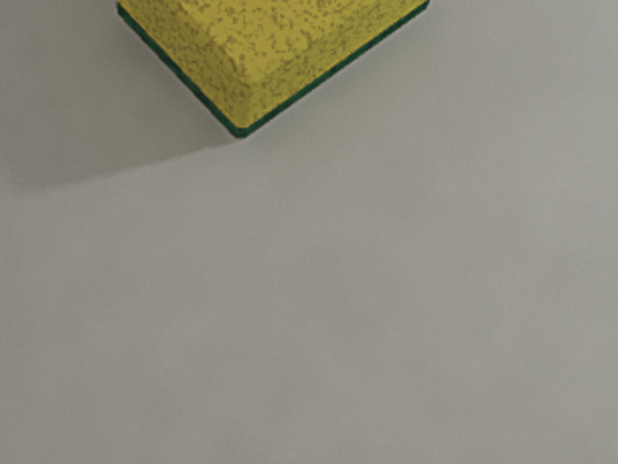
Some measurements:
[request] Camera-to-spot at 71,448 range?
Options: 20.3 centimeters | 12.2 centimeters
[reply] 20.3 centimeters
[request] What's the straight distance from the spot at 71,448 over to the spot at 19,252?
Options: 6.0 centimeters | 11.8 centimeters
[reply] 6.0 centimeters
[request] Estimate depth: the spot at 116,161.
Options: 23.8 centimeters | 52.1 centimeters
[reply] 23.8 centimeters
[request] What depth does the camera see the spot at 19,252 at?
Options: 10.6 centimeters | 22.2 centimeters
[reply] 22.2 centimeters
